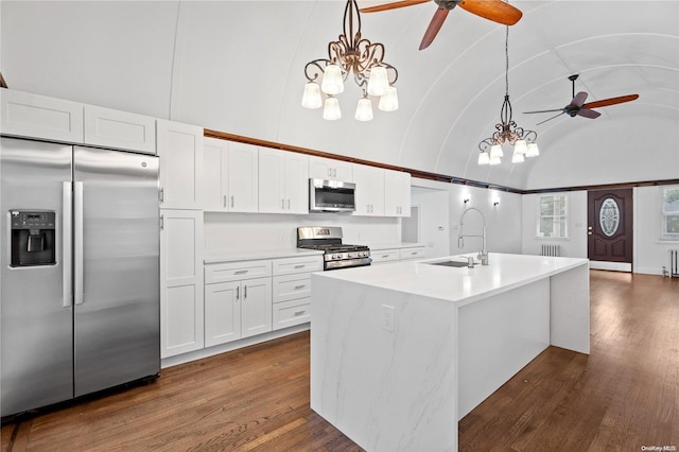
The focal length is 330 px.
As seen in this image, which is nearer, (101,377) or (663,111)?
(101,377)

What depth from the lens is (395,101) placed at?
2348 mm

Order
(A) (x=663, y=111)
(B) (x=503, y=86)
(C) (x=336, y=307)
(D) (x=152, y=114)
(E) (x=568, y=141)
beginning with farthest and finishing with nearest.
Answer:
(E) (x=568, y=141)
(A) (x=663, y=111)
(B) (x=503, y=86)
(D) (x=152, y=114)
(C) (x=336, y=307)

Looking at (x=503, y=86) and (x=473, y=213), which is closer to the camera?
(x=503, y=86)

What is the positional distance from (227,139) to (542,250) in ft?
32.3

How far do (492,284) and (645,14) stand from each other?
4.65 meters

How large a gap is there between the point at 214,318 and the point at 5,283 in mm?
1573

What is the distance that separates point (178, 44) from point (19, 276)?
2358 mm

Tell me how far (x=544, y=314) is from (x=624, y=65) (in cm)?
486

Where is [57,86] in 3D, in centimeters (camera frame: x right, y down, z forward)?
(-237, -117, 281)

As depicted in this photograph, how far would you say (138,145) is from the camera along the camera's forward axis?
109 inches

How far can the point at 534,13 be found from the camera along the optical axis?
4.37m

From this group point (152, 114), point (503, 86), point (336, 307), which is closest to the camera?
point (336, 307)

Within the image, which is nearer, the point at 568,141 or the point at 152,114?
the point at 152,114

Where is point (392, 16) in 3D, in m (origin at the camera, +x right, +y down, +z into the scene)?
(0.62, -2.48, 3.96)

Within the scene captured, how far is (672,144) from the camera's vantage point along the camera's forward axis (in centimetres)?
787

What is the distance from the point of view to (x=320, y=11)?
3.63 meters

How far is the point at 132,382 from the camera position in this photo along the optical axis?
8.64ft

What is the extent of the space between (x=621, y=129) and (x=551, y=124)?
1.73 m

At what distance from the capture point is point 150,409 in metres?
2.36

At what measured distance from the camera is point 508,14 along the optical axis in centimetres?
240

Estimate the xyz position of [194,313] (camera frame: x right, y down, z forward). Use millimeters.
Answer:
(-1371, 828, 3158)

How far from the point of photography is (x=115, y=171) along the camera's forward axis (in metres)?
2.55
